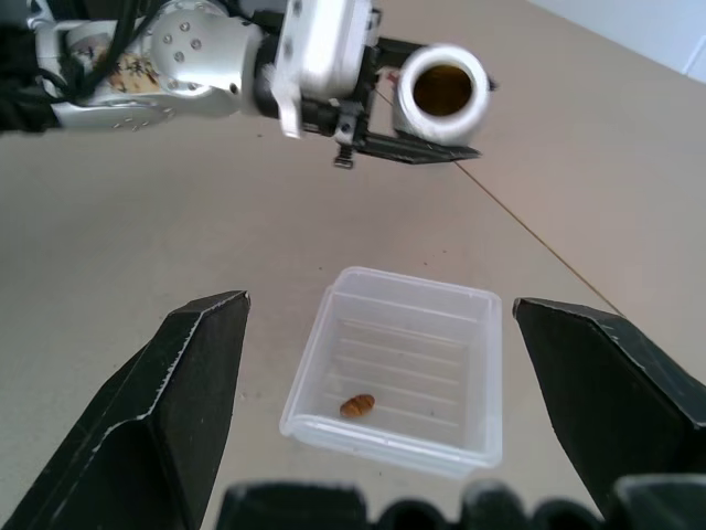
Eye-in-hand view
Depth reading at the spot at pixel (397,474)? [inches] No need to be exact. 9 inches or so.
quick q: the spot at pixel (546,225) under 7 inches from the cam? No
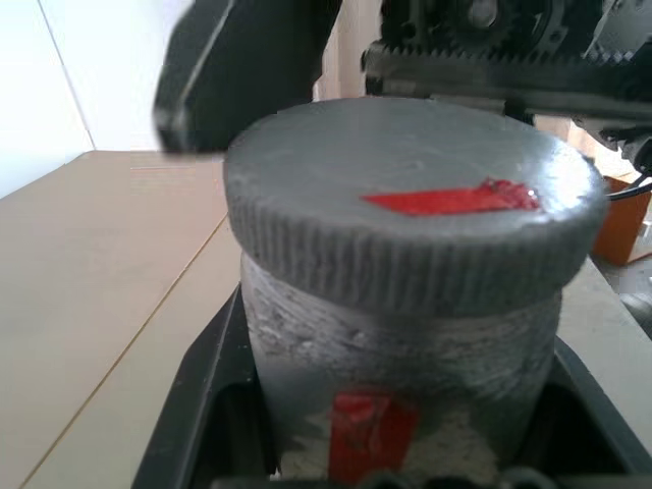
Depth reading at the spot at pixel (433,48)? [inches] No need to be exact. 4 inches or so.
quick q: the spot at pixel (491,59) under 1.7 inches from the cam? No
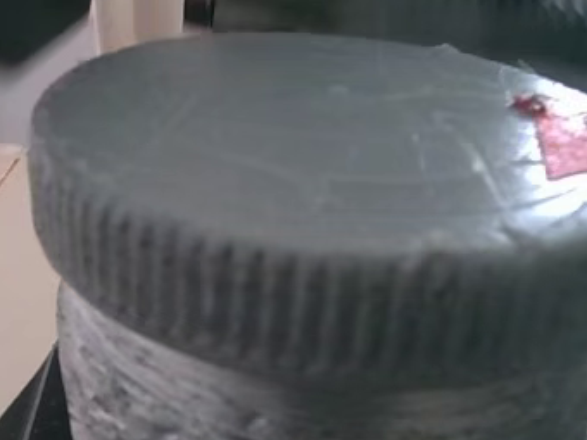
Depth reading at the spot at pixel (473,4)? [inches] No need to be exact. 4 inches or so.
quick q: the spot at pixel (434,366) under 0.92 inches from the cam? No
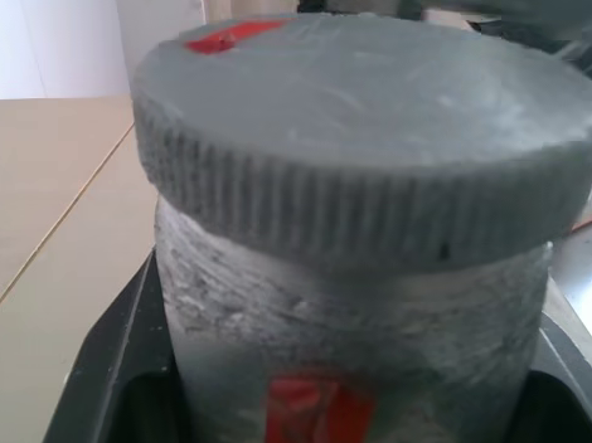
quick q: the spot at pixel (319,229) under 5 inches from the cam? Yes
